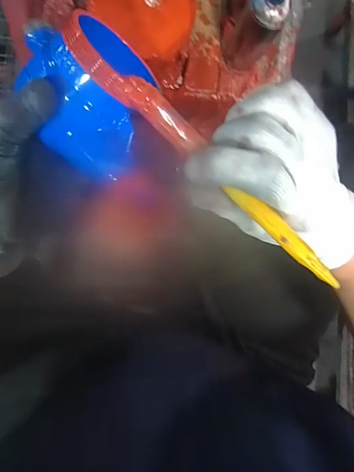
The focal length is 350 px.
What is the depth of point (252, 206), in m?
0.190
